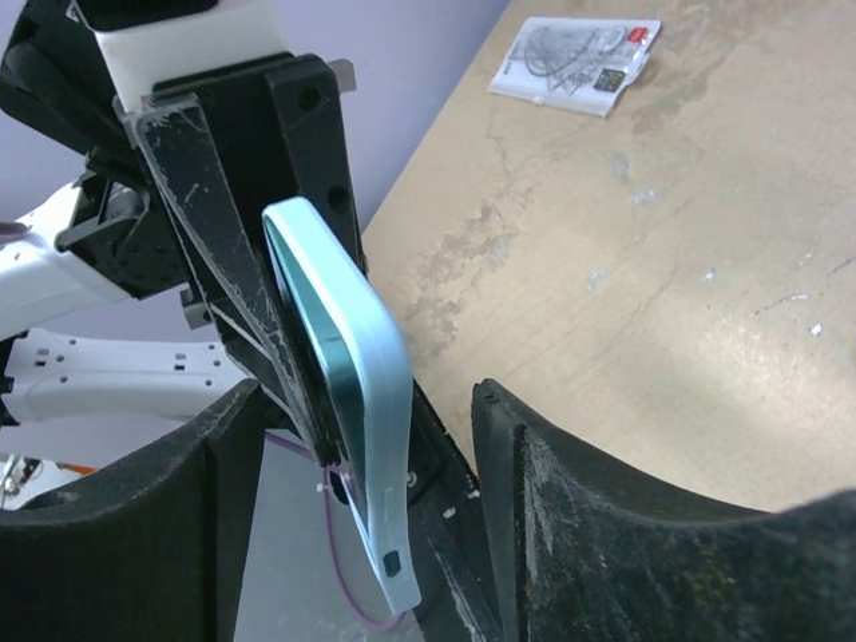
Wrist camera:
Right now, the case seen at (365, 361) is 0.029 meters from the gripper tips.
